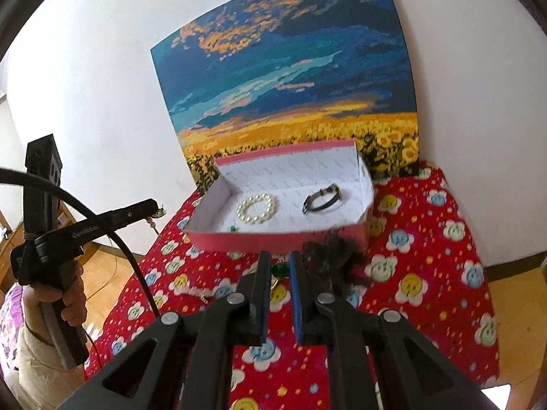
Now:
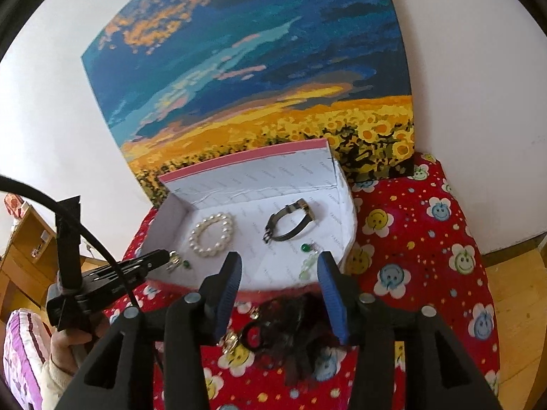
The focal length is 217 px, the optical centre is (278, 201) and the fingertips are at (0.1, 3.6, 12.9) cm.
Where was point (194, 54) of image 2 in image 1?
[260, 67]
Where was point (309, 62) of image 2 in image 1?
[346, 84]
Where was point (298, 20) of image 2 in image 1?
[340, 53]
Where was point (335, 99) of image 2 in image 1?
[362, 112]
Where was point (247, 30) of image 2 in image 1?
[303, 56]
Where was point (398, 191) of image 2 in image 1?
[405, 185]
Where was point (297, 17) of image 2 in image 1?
[339, 51]
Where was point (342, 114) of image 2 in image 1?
[366, 124]
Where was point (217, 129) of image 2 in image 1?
[271, 126]
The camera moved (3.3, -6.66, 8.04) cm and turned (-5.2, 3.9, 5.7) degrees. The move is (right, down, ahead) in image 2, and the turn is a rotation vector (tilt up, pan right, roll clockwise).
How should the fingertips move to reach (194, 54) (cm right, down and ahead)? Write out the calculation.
In image 1: (260, 67)
Lens distortion: too large to triangulate
Depth ≈ 21.9 cm
Right of the camera ≈ -11.0 cm
Down from the camera ≈ -19.3 cm
Offset = (right, down, depth) - fingertips = (-11.0, -19.3, 21.9) - (0.1, 3.6, 12.9) = (-11.1, -22.9, 9.0) cm
Between the fingers? no
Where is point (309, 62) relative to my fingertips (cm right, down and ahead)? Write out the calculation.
In image 1: (346, 84)
Lens distortion: too large to triangulate
Depth ≈ 21.1 cm
Right of the camera ≈ 3.6 cm
Down from the camera ≈ -16.1 cm
Offset = (right, down, depth) - fingertips = (3.6, -16.1, 21.1) - (0.1, 3.6, 12.9) = (3.5, -19.7, 8.2) cm
Between the fingers? no
